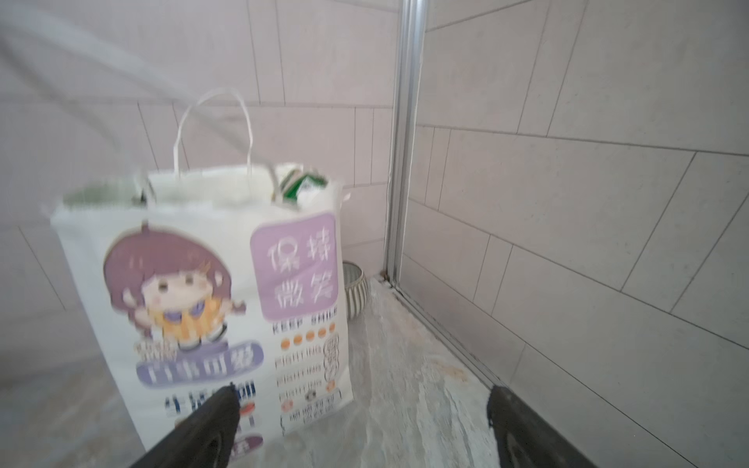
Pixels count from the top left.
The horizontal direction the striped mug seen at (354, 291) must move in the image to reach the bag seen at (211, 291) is left.
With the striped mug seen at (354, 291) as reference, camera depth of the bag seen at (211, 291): closer.
